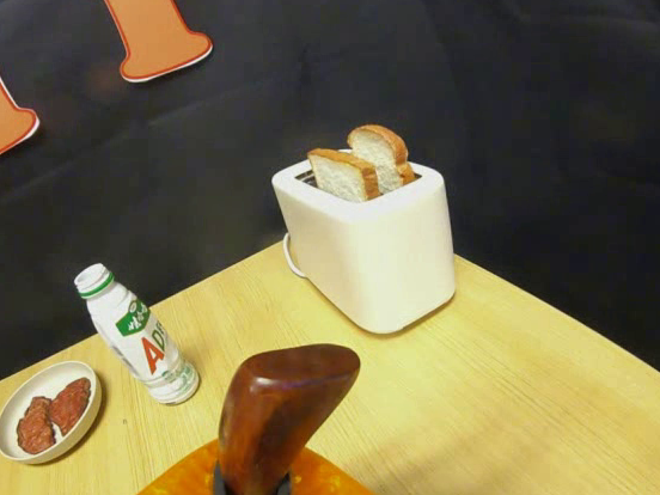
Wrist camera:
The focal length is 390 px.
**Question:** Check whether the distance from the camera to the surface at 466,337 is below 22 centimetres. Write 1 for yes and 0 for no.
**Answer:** 0

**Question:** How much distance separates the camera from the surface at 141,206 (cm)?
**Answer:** 57.8 centimetres

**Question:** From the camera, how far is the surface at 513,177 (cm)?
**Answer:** 70.8 centimetres

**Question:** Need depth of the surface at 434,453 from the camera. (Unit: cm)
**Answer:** 25.6 centimetres

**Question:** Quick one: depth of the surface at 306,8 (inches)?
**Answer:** 22.5 inches

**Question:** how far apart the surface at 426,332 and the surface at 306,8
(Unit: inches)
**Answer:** 24.9 inches

